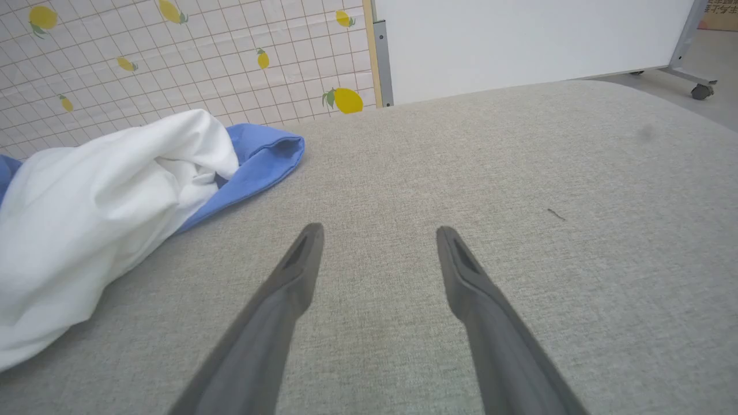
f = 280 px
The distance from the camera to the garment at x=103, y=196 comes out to 16.2 cm.
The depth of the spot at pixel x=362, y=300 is 15.6 cm.
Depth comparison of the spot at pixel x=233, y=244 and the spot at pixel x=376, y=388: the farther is the spot at pixel x=233, y=244.
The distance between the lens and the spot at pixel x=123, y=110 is 80.6 cm.
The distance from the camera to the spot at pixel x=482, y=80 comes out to 102.9 cm.
